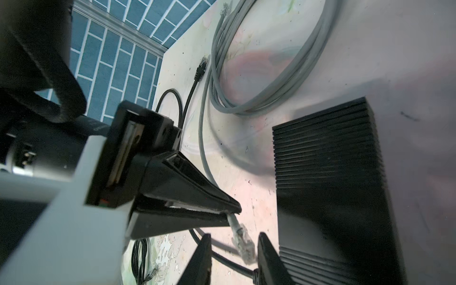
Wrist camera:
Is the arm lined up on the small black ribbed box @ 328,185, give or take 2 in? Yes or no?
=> No.
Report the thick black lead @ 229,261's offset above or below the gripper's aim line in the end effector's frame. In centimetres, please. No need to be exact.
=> The gripper's vertical error to the thick black lead @ 229,261, expressed in its own frame, is 10 cm down.
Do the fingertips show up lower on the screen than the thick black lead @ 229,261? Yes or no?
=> No.
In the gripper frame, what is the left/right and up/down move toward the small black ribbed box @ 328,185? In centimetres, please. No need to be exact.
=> The gripper should go 6 cm to the right and 2 cm up.
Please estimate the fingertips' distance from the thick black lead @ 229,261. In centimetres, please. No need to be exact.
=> I'd put it at 11 cm.
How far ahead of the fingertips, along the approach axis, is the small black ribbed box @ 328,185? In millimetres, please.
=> 20 mm ahead.
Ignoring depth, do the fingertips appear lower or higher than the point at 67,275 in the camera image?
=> In the camera image, the fingertips appear higher than the point at 67,275.
